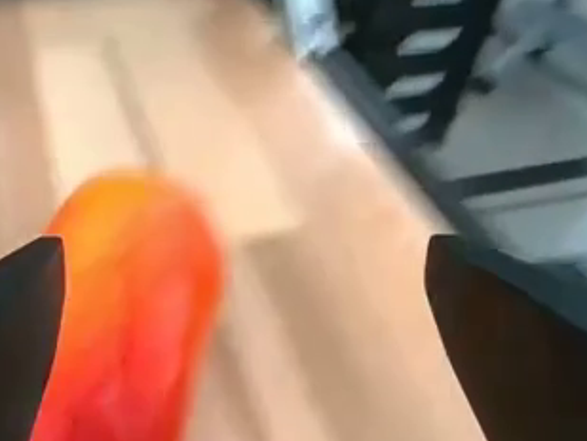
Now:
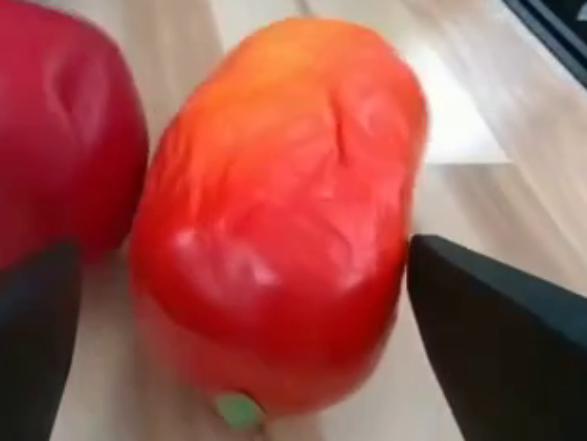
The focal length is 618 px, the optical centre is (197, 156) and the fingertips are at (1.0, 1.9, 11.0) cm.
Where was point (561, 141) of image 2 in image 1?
[343, 204]
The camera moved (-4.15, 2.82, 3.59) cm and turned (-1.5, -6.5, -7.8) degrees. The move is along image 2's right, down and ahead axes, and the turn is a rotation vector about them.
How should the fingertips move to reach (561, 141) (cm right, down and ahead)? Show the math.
Match in image 1: (343, 204)
Lens distortion: small
With the camera's turn undone = (343, 204) rotated by (1.5, 6.5, 7.8) degrees = (412, 214)
Disparity in x = 412 − 561 = -149 px
Pixels from centre = 412 − 197 = 215 px
Depth = (focal length × move right − pixels from centre × move ahead) ÷ disparity = (618 × (-4.15) − 215 × 3.59) ÷ (-149) = (-2564.7 − 771.85) ÷ (-149) = -3336.55 ÷ (-149) = 22.4 cm
Right of the camera ≈ 13.4 cm
Down from the camera ≈ -0.5 cm
From the fingertips = (right, down, depth) − fingertips = (13.4, -0.5, 22.4) − (1.0, 1.9, 11.0) = (12.4, -2.4, 11.4) cm
Between the fingers? no
